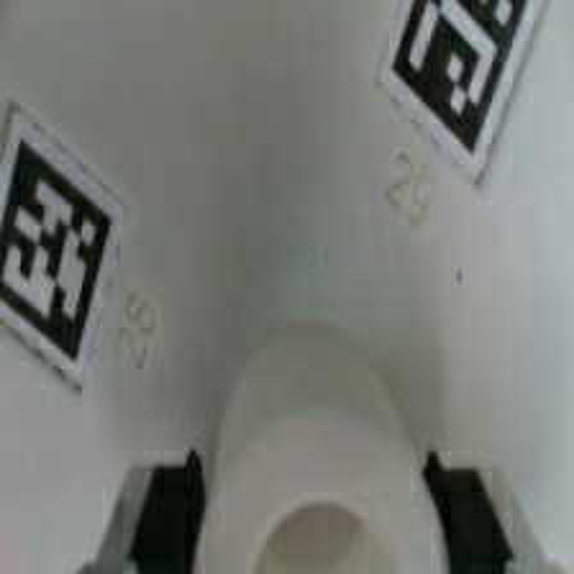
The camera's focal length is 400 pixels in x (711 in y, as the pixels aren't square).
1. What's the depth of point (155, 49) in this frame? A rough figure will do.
0.12 metres
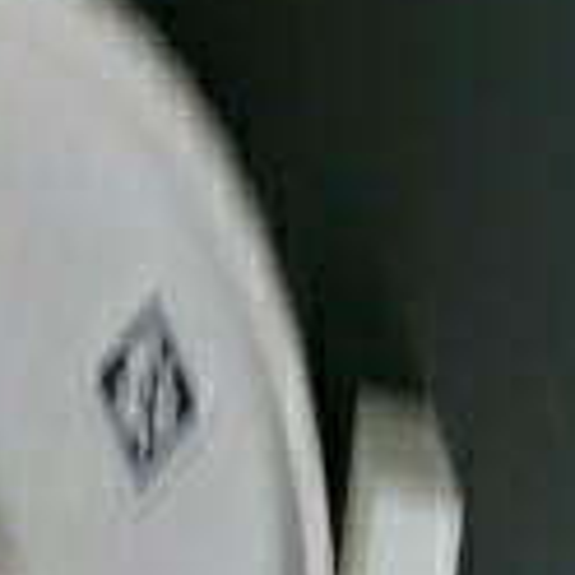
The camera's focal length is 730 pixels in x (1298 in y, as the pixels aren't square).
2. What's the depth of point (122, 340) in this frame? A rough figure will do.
0.19 metres
